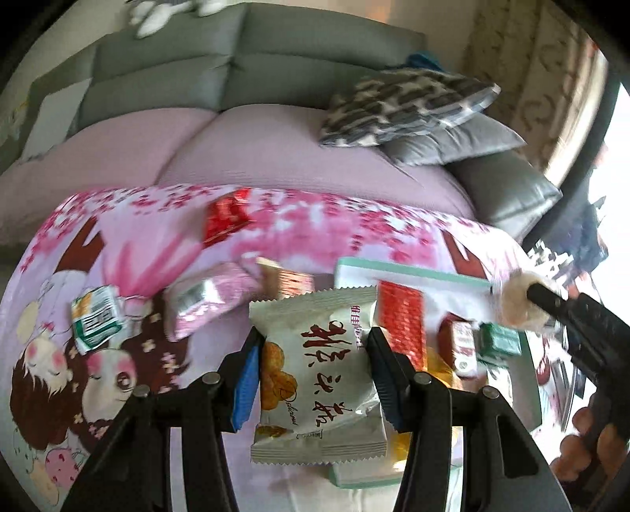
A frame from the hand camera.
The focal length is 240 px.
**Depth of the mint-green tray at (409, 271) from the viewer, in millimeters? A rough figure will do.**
279 mm

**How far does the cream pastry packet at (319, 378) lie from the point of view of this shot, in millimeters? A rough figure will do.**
97 mm

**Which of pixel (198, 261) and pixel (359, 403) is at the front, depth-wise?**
pixel (359, 403)

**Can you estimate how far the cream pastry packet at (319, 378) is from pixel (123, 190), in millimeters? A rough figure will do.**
447 mm

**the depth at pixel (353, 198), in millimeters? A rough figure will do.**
392 mm

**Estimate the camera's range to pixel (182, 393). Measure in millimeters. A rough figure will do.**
69 mm

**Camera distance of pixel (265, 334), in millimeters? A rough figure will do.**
105 mm

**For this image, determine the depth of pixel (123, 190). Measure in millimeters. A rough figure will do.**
315 mm

